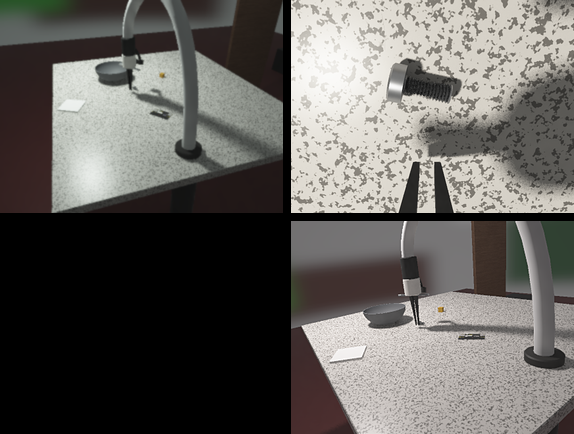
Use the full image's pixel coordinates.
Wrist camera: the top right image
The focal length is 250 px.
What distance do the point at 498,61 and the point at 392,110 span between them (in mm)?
62

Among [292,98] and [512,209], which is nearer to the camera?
[292,98]

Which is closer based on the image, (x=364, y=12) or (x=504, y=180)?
(x=364, y=12)

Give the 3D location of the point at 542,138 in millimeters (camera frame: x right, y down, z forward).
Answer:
(63, 18, 140)

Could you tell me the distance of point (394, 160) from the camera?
14.2 centimetres

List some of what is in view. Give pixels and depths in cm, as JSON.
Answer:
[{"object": "bolt", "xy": [414, 86], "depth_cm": 11.7}]

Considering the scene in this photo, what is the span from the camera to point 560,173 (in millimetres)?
146

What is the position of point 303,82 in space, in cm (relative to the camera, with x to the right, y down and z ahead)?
(-6.8, -1.3, 12.8)

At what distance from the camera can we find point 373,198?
0.15 m

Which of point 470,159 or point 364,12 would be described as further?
point 470,159

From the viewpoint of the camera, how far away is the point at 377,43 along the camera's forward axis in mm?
124

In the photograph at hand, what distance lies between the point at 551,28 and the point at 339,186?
14.6 centimetres

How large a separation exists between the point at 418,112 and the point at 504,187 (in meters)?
0.07

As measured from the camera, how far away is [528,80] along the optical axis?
130 millimetres

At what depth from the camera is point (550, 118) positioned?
13.7cm

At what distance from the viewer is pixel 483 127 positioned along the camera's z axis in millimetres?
137

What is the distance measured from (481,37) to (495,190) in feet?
0.30

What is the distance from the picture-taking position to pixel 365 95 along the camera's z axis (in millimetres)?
131
